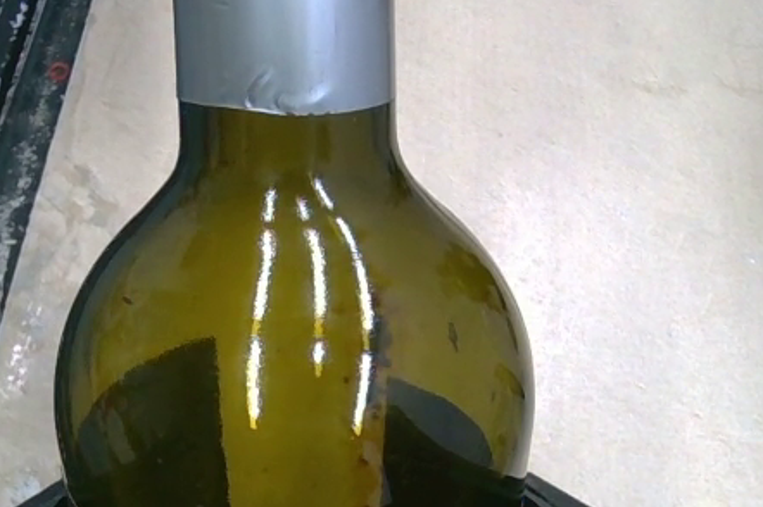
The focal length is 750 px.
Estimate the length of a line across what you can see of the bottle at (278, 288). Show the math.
Real span ≈ 5.9 cm
Opposite edges: (81, 288), (506, 288)
Span in pixels = 506 - 81 = 425 px
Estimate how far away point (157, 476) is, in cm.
9.2
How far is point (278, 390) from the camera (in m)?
0.09
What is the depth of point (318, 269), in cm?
9.1
